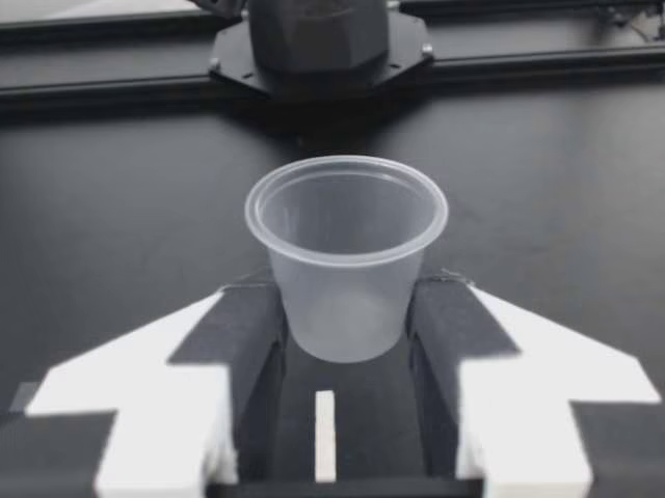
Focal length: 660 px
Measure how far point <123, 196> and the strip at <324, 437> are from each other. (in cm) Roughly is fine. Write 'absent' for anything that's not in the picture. ~26 cm
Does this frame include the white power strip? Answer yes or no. No
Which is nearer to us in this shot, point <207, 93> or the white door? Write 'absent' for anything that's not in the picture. absent
